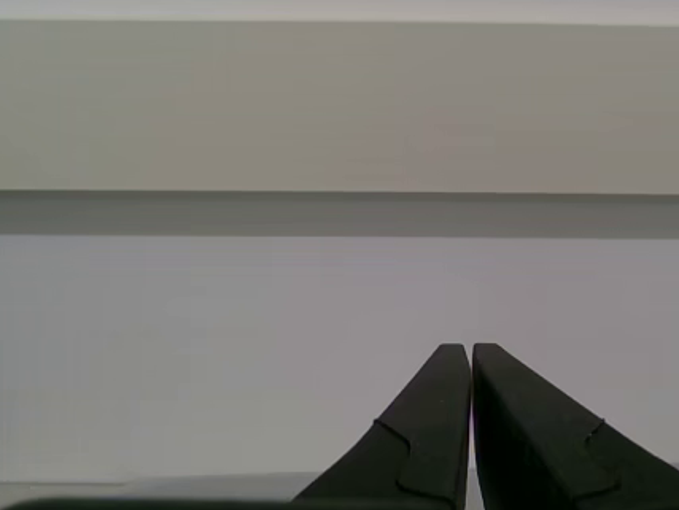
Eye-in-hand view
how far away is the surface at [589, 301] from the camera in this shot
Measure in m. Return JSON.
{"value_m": 0.529}
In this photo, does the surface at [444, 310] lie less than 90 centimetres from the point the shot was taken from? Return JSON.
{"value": true}
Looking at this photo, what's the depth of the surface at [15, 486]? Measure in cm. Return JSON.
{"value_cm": 61.4}
